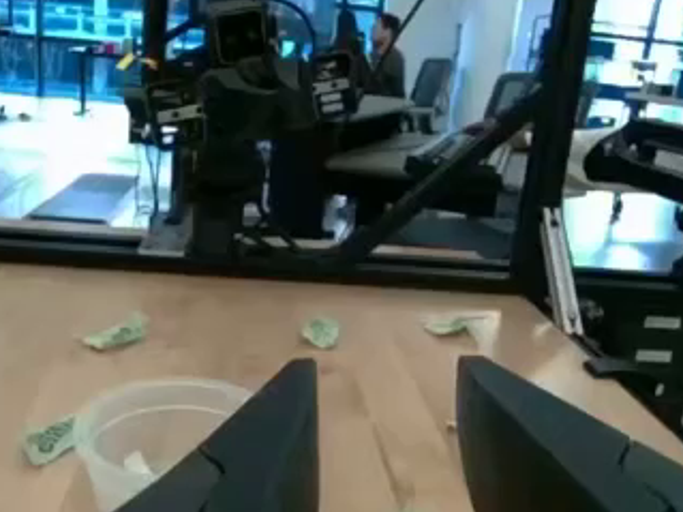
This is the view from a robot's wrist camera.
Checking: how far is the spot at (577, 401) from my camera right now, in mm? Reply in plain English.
Roughly 559 mm.

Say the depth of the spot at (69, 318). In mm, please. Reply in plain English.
Approximately 612 mm.

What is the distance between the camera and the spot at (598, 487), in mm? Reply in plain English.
Depth: 66 mm.

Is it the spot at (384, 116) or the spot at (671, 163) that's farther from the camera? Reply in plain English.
Probably the spot at (384, 116).

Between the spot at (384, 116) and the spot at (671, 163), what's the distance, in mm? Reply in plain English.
approx 674 mm

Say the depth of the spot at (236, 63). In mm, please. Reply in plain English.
Maybe 604 mm.

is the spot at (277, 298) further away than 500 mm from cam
yes

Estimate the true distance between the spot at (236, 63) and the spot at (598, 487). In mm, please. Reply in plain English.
About 583 mm, straight-line.

